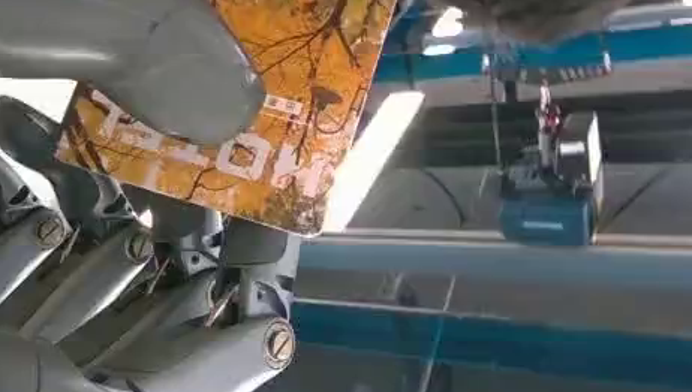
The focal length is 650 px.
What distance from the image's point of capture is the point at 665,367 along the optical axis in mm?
1948

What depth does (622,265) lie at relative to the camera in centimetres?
220.8

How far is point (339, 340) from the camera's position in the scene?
2319mm

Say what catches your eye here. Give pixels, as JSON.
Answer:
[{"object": "card", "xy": [262, 48]}]

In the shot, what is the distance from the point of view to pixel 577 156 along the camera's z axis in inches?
77.38

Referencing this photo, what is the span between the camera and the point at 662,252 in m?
2.161

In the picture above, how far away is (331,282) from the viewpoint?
2614 millimetres

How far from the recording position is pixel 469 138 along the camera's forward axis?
3.403 m

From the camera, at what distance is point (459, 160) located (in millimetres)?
3368
